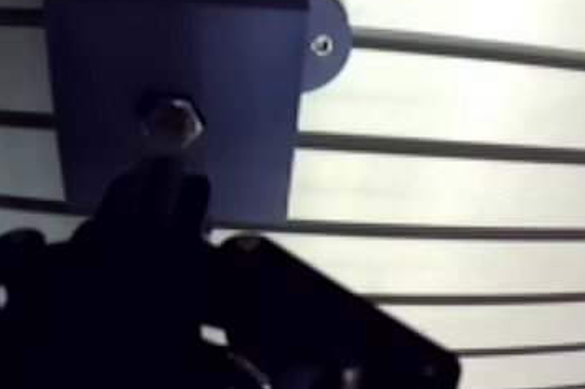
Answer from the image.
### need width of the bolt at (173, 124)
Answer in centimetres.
1.7 cm

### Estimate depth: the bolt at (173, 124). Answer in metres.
0.180 m

